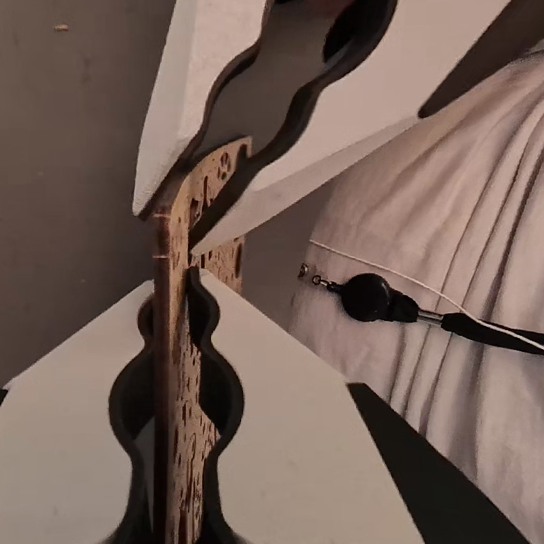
As for the surface at 474,476 and the surface at 153,62, the farther away is the surface at 474,476.
Looking through the camera, the surface at 159,260 is about 0.11 m away.
As far as I can tell, the surface at 137,259 is 0.23 m from the camera.
The surface at 446,214 sits 0.37 m from the camera.
